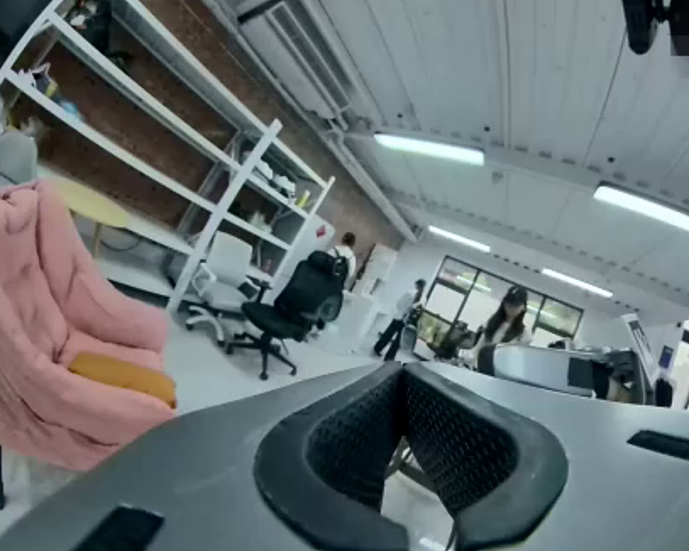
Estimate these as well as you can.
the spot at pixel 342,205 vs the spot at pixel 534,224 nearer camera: the spot at pixel 534,224
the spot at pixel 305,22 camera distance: 1.60 m
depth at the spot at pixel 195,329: 2.21 m
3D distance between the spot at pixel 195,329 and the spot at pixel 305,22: 2.81 m
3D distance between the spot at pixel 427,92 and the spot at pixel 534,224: 2.37 m
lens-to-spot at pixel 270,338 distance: 2.29 m
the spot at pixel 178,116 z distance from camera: 1.98 m
